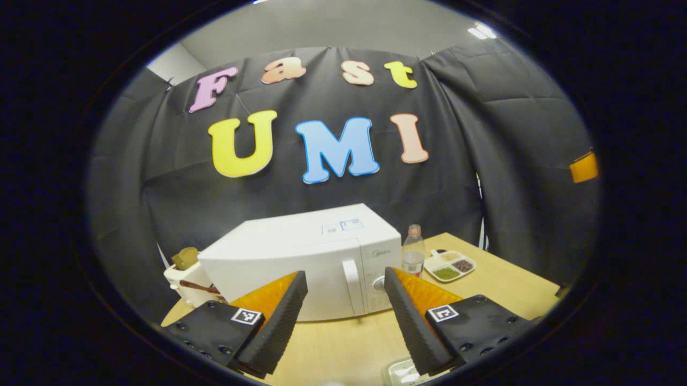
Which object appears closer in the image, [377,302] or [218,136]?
[377,302]

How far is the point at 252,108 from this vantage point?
67.5 cm

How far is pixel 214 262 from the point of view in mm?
259

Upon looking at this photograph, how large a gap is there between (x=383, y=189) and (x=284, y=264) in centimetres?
65.7

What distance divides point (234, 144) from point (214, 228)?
451mm

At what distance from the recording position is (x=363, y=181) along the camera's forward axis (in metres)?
0.820

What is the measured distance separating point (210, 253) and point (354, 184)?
673mm

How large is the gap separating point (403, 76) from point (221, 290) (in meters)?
1.483

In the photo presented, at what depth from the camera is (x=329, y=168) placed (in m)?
0.779

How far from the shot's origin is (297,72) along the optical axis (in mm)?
724

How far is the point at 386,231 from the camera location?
315 mm

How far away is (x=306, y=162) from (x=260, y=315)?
739 mm

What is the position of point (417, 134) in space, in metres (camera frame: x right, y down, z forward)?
(0.421, -0.381, 0.861)

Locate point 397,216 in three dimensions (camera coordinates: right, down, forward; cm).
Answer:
(26.9, 13.2, 82.3)

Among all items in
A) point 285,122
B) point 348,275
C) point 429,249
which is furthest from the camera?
point 285,122

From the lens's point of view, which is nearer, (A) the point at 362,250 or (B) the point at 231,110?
(A) the point at 362,250

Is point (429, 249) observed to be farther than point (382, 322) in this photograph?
Yes

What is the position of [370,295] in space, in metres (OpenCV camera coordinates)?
(0.057, 0.244, 0.299)

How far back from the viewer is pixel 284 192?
0.730 metres

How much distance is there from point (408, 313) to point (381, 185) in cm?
78.5

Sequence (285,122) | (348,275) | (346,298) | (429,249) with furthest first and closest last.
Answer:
1. (285,122)
2. (429,249)
3. (346,298)
4. (348,275)

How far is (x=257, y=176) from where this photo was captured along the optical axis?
68.9 centimetres

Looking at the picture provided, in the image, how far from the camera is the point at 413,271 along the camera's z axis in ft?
1.278
